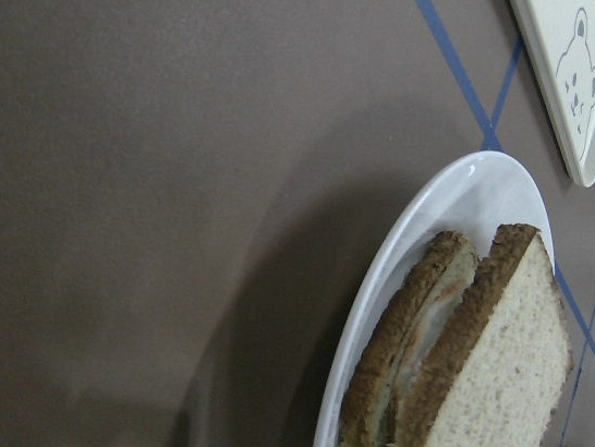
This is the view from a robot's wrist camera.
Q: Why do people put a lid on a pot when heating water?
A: A lid keeps the heat in, so the water boils sooner.
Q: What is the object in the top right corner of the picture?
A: It is a flat white object with rounded corners and a bear-like face drawn on it.
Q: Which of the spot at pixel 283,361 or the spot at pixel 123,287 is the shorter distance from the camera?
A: the spot at pixel 123,287
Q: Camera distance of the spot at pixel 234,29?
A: 14.9 centimeters
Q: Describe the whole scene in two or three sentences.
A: A white plate holding a sandwich is at the lower right, on a greyish-brown surface marked with crossing blue lines. Part of a flat white object with a simple animal face drawn on it is in the top right corner. The left side of the surface is empty apart from some soft shadows.
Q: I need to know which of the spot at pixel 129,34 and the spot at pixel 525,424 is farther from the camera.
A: the spot at pixel 525,424
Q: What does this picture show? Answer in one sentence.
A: A sandwich made with brown-crusted bread sits on a white plate on a greyish-brown surface.
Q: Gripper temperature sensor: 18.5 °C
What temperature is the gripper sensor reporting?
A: 18.5 °C
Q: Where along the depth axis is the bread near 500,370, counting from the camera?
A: 20.9 centimeters
